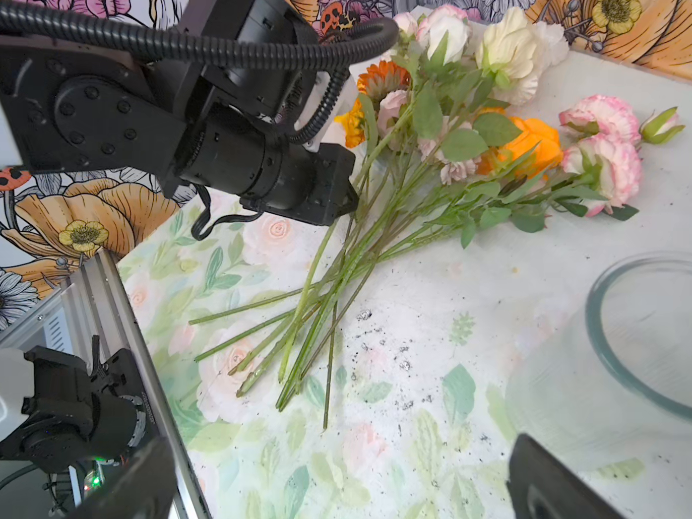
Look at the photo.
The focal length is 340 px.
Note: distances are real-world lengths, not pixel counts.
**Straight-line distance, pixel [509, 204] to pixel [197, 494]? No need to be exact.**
My estimate is 0.44 meters.

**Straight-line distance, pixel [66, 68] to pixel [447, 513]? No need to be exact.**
My estimate is 0.38 meters.

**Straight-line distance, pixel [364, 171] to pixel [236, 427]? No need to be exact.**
My estimate is 0.33 meters.

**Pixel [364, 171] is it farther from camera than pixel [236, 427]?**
yes

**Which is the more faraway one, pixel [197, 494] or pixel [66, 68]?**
I'd go with pixel [197, 494].

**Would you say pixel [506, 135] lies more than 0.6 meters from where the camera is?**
no

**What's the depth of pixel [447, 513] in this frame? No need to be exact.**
About 0.29 meters from the camera.

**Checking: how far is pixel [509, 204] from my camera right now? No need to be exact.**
The depth is 0.36 meters.

